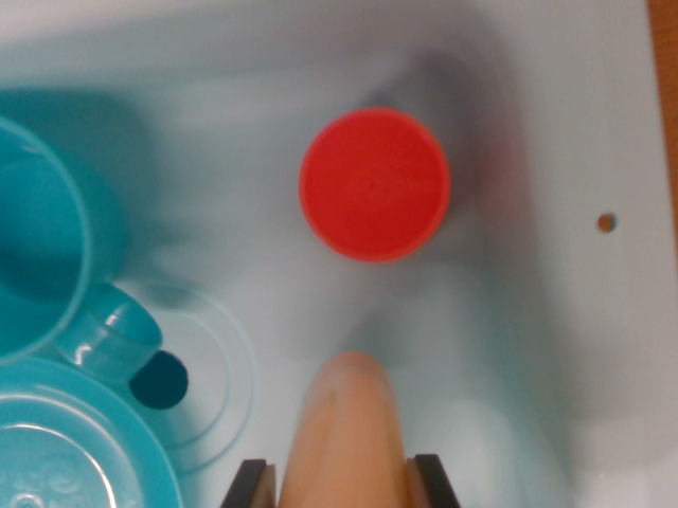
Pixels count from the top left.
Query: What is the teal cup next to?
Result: The teal cup is next to the teal plate.
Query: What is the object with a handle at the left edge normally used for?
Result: Holding drinks
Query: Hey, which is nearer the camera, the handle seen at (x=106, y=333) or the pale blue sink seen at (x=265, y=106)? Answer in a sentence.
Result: The handle is closest.
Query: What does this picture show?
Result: A view from above of a pale sink-like basin holding a teal cup, a teal plate and a round red object, with a smooth peach-coloured object between dark gripper tips at the bottom.
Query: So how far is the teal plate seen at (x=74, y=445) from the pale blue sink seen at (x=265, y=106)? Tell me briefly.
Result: ~113 mm
